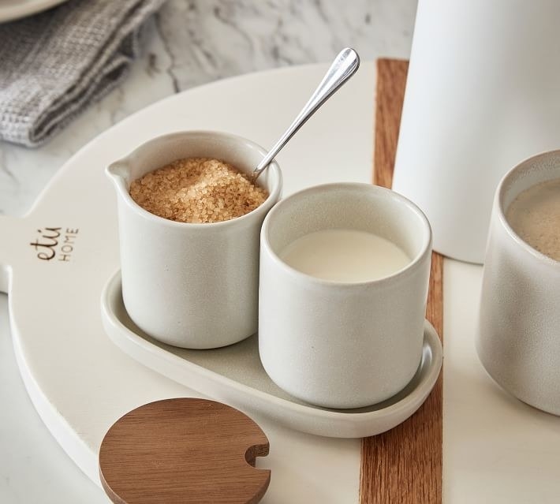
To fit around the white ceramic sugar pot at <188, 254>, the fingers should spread 2.7 in.
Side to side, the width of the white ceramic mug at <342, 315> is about 3.1 in.
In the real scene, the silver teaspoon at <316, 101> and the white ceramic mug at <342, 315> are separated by 5.0 in, point to point.
